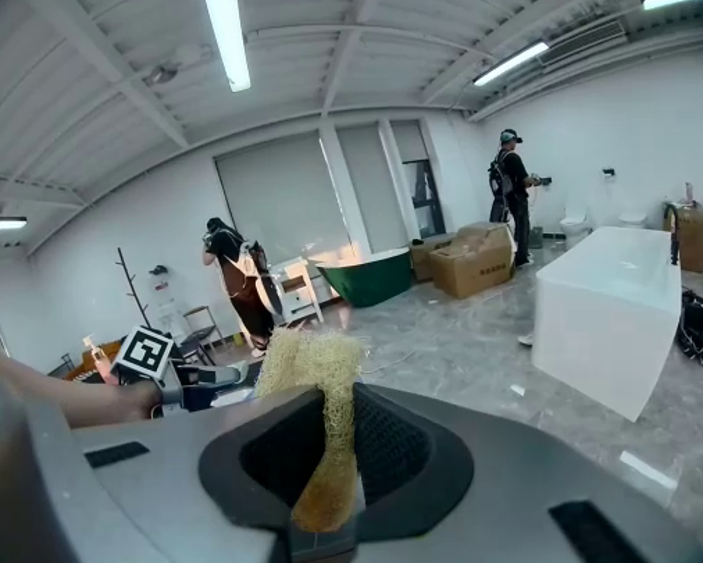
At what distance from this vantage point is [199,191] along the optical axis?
2.237 m

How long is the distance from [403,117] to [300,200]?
2215 millimetres

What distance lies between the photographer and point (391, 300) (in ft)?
8.306

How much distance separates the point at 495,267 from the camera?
199.4cm

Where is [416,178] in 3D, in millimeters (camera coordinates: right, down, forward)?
(1136, -1790, 3395)

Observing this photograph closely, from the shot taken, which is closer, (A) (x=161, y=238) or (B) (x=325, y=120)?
(A) (x=161, y=238)

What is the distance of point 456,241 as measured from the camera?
91.77 inches

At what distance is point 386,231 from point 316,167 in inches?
55.97

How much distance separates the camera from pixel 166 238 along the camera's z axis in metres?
2.164

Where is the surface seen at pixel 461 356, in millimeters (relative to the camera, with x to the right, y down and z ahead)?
(756, 510, 1310)

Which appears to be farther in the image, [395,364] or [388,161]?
[388,161]

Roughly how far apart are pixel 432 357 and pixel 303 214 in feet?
7.852

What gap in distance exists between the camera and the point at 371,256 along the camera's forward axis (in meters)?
2.890

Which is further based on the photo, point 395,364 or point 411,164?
point 411,164

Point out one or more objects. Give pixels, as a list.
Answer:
- yellow loofah [309,370]

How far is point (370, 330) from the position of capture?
2.027 metres

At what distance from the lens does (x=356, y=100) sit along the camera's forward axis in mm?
2444

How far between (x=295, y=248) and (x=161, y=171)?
7.121 feet
